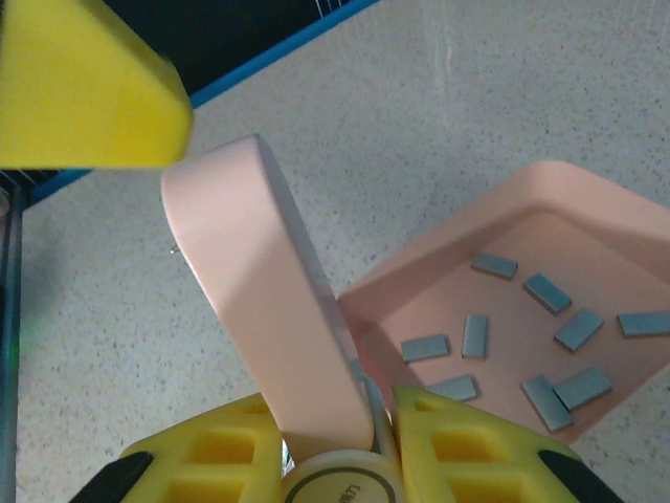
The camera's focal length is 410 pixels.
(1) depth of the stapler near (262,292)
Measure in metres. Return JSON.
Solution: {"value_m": 0.06}
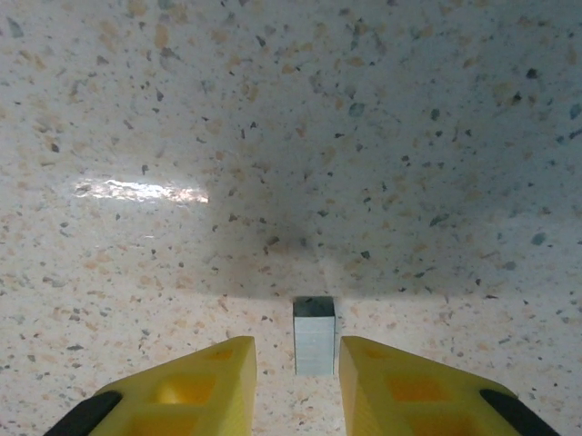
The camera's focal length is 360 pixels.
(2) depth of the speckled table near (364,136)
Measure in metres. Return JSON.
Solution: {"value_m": 0.08}
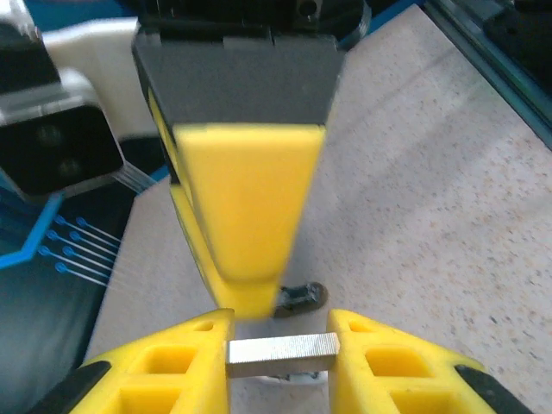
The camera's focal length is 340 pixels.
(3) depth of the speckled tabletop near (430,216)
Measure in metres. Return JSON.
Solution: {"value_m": 0.32}
